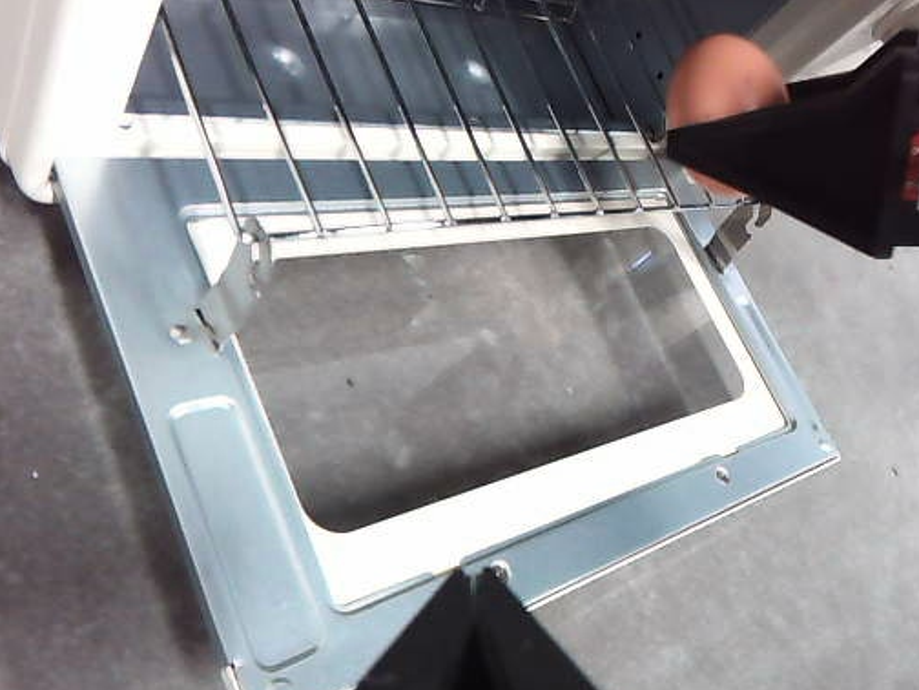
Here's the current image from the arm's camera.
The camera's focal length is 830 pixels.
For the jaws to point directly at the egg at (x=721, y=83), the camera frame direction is up.
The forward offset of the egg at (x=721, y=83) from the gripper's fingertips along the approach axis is 234 mm.
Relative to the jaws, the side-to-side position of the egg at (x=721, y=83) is 93 mm to the right.
